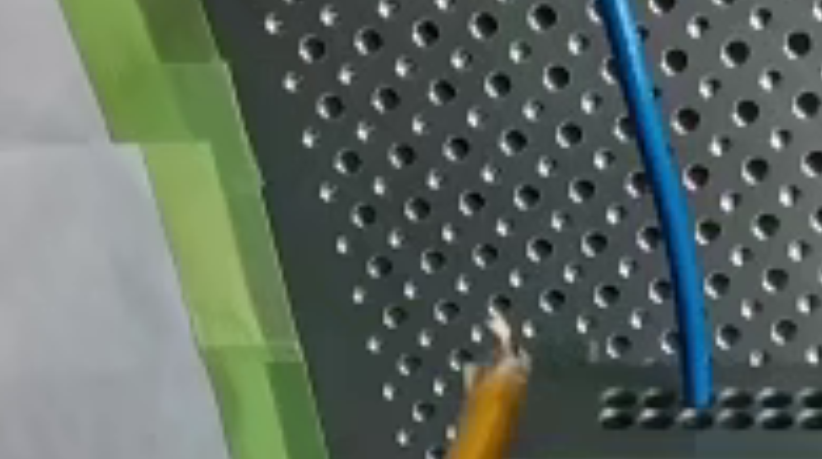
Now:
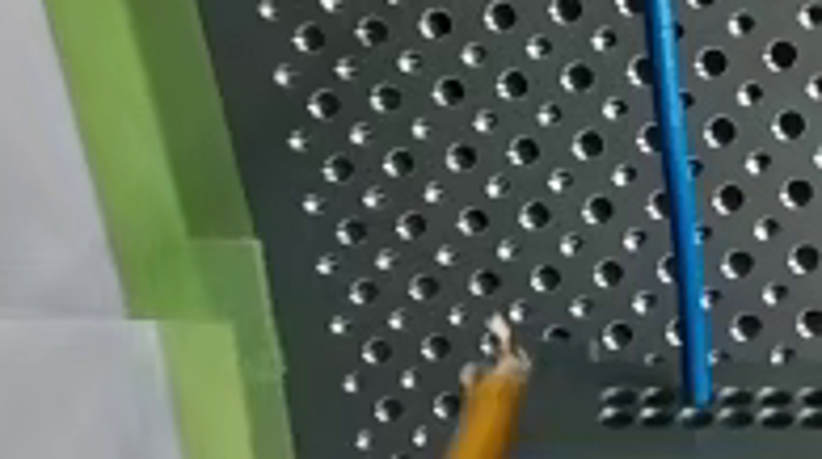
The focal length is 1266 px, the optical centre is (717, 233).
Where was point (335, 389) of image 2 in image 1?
[311, 198]
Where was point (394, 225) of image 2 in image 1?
[352, 39]
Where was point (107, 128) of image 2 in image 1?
out of view
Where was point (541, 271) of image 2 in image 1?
[494, 75]
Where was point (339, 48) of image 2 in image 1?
out of view
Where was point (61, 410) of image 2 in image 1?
[56, 235]
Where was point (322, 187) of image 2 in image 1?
[281, 6]
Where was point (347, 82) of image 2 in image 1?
out of view
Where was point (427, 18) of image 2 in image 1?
out of view
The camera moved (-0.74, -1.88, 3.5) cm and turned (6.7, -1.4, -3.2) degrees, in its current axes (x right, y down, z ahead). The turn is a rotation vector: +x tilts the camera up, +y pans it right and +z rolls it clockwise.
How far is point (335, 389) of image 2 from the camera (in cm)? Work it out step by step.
Match in image 1: (311, 198)
Lens distortion: small
Corrected for the turn = (311, 198) rotated by (-6.7, 1.4, 3.2) degrees = (342, 324)
Parallax in y = 324 - 389 = -65 px
Pixels from centre = 324 - 233 = 91 px
Depth = (focal length * move down - pixels from centre * move ahead) / parallax = (1266 * (-1.88) - 91 * 3.5) / (-65) = (-2380.08 - 318.5) / (-65) = -2698.58 / (-65) = 41.5 cm
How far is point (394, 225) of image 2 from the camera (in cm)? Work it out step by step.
Match in image 1: (352, 39)
Lens distortion: small
Corrected for the turn = (352, 39) rotated by (-6.7, 1.4, 3.2) degrees = (396, 170)
Parallax in y = 170 - 225 = -55 px
Pixels from centre = 170 - 233 = -63 px
Depth = (focal length * move down - pixels from centre * move ahead) / parallax = (1266 * (-1.88) - (-63) * 3.5) / (-55) = (-2380.08 - (-220.5)) / (-55) = -2159.58 / (-55) = 39.3 cm
